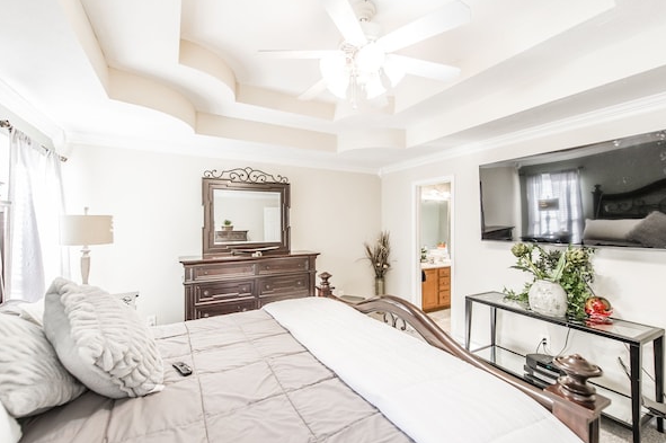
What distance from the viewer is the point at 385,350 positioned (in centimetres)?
146

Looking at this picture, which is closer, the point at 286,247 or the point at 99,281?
the point at 99,281

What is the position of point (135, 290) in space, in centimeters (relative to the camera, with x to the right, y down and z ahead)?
(-207, 72, 324)

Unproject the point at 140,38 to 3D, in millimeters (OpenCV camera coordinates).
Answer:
(-1115, -1054, 1807)

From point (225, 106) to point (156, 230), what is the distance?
1582 mm

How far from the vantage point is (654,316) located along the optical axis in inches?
84.2

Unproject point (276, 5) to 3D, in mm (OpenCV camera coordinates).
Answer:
(-323, -1236, 1787)

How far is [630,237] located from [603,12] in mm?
1503

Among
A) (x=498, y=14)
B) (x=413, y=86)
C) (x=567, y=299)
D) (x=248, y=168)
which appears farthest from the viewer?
(x=248, y=168)

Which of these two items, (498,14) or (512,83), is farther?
(512,83)

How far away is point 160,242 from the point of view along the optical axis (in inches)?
133

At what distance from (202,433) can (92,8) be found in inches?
78.4

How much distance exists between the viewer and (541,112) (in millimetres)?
2436

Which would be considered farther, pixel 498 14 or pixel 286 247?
pixel 286 247

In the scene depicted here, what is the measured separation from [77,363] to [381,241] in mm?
3991

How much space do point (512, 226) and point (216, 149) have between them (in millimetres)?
3204

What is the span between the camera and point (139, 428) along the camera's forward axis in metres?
0.96

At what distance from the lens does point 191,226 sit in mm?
3516

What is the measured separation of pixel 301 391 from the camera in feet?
3.90

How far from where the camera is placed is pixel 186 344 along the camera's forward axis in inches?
64.4

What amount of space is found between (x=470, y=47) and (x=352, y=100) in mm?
998

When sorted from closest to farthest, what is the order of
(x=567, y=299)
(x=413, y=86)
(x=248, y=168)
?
(x=567, y=299)
(x=413, y=86)
(x=248, y=168)

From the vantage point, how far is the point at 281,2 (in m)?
1.77
